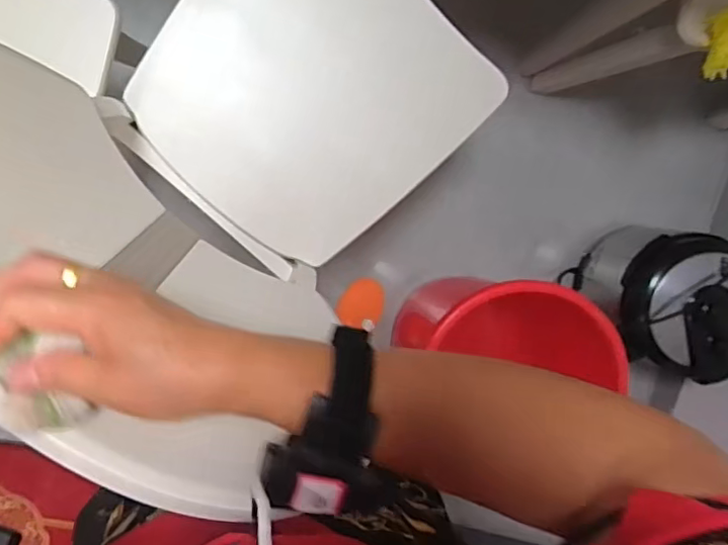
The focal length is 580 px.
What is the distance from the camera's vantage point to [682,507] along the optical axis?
234mm

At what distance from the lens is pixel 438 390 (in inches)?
11.03

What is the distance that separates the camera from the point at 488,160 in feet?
4.22

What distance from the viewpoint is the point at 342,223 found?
0.78m

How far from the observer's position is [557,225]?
135.9 centimetres

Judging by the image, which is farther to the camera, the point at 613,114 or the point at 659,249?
the point at 613,114

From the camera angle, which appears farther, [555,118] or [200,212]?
[555,118]

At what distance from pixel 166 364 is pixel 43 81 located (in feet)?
1.07

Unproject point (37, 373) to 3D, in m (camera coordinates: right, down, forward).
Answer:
(-0.169, 0.052, 0.287)

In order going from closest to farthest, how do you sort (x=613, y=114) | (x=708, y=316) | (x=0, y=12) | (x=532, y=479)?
(x=532, y=479)
(x=0, y=12)
(x=708, y=316)
(x=613, y=114)

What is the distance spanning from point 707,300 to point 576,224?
0.35 meters

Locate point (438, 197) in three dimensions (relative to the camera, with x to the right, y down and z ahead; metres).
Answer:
(0.166, -0.169, 1.318)

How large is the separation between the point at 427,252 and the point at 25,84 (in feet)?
3.29

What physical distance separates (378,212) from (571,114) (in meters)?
0.67

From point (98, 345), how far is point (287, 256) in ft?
1.66

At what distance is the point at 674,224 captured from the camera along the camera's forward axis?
4.287ft

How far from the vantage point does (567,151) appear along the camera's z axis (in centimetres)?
128.3

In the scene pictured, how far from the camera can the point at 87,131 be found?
48.8 cm

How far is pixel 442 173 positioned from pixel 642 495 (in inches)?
43.54

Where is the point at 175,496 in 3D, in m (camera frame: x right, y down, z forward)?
(-0.108, 0.128, 0.326)

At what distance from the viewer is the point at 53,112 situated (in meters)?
0.46

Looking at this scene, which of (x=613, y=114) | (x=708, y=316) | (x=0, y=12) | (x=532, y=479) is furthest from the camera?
(x=613, y=114)

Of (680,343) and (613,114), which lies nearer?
(680,343)
